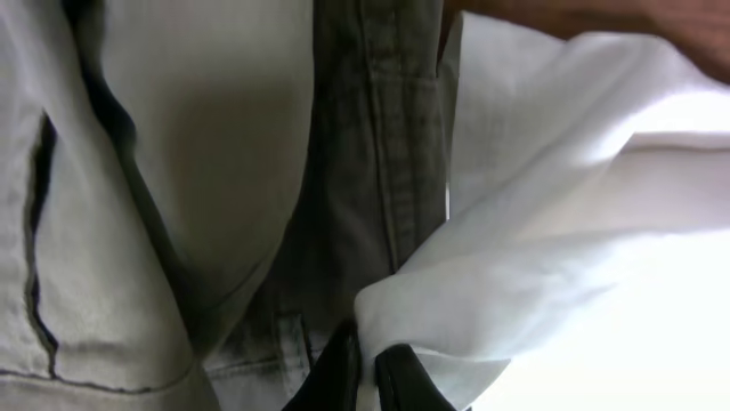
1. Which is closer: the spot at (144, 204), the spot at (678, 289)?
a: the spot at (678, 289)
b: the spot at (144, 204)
b: the spot at (144, 204)
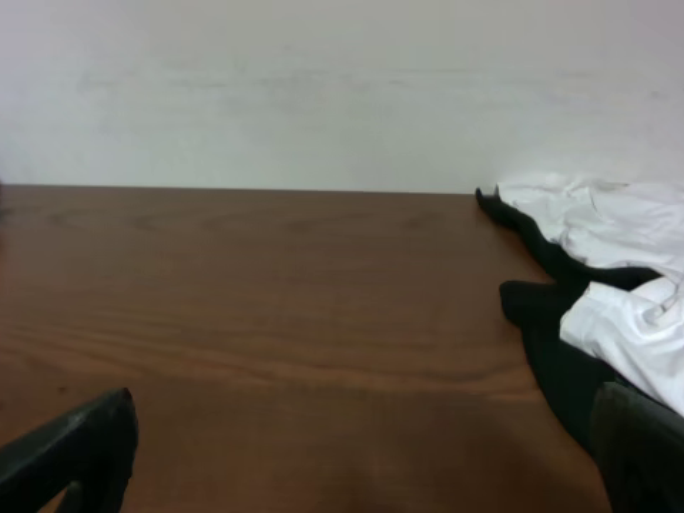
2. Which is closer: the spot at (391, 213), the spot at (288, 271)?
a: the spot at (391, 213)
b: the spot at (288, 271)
b: the spot at (288, 271)
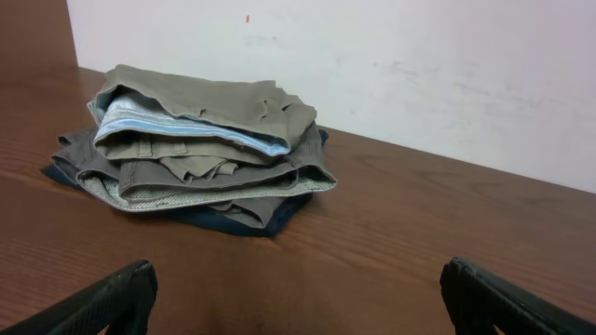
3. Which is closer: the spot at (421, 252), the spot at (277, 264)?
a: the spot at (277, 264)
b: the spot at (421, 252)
a: the spot at (277, 264)
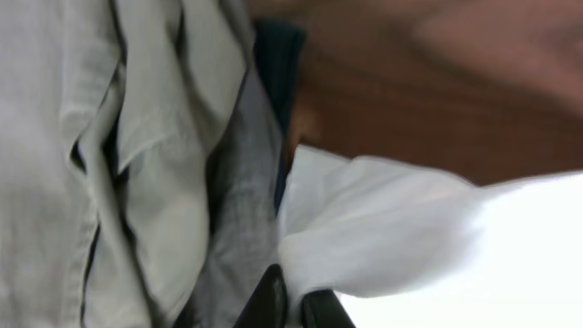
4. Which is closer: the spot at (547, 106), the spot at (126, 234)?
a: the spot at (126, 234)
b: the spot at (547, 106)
a: the spot at (126, 234)
